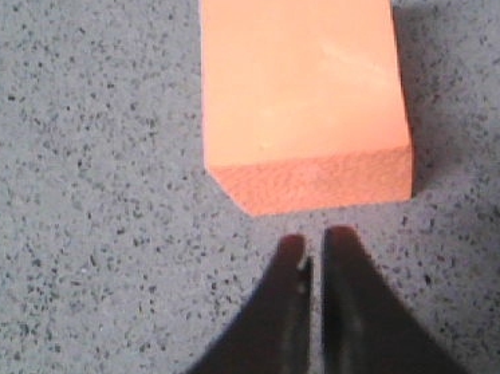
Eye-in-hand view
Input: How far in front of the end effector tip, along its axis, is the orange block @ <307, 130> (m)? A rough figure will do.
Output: Roughly 0.07 metres
